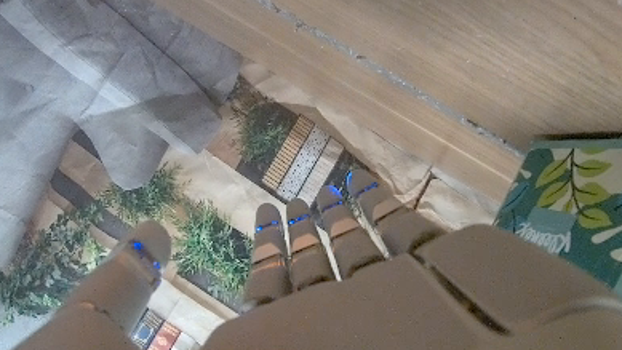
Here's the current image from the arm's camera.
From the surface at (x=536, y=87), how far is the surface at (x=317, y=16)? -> Roughly 6.4 inches.
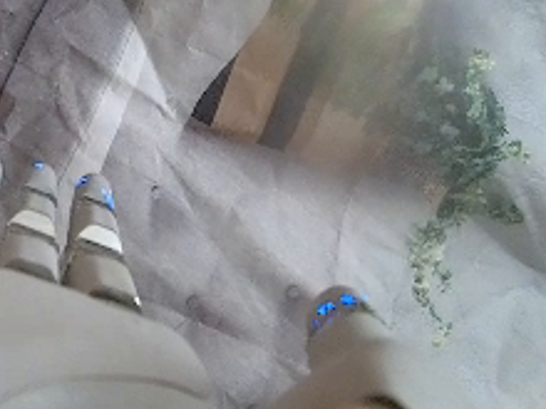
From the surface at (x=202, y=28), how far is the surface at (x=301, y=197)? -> Roughly 7.3 inches.
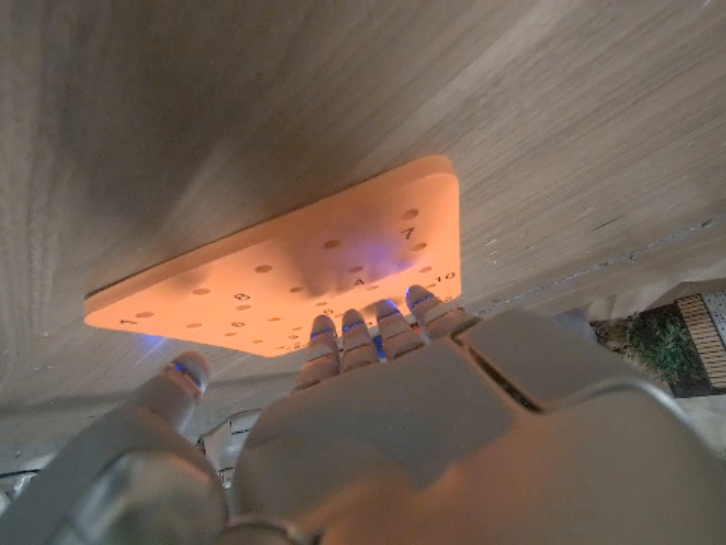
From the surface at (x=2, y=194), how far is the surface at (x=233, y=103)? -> Roughly 3.4 inches.
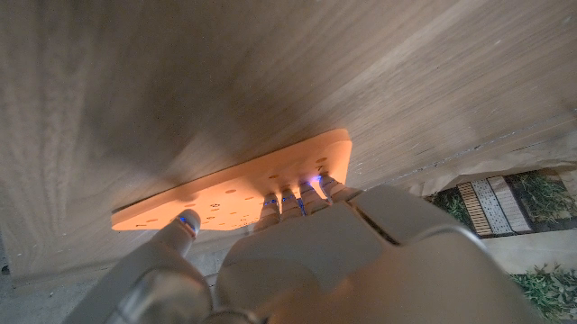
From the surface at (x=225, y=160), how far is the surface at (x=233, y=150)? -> Roughly 0.3 inches.
